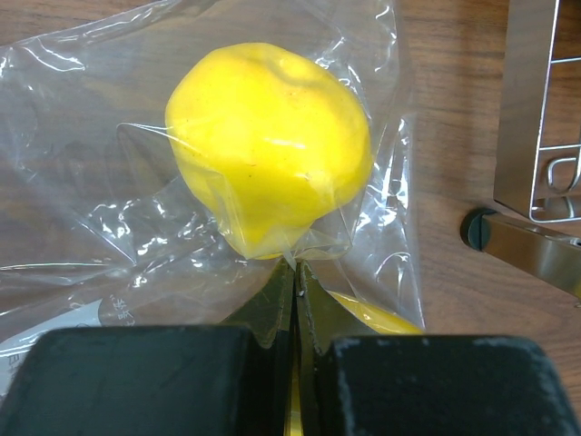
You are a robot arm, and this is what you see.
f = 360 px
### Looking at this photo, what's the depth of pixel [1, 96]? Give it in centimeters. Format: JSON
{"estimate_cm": 15.8}

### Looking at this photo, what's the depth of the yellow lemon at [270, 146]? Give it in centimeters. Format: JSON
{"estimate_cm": 11.9}

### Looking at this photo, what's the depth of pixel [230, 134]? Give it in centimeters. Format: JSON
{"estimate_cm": 12.0}

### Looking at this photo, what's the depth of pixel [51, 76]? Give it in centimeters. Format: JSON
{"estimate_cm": 15.8}

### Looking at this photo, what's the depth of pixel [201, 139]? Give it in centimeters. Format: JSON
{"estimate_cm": 12.2}

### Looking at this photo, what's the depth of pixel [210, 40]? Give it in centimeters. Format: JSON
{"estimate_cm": 16.1}

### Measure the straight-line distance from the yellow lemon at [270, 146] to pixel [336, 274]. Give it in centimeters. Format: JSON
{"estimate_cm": 9.4}

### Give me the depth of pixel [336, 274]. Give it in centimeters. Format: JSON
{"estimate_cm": 19.1}

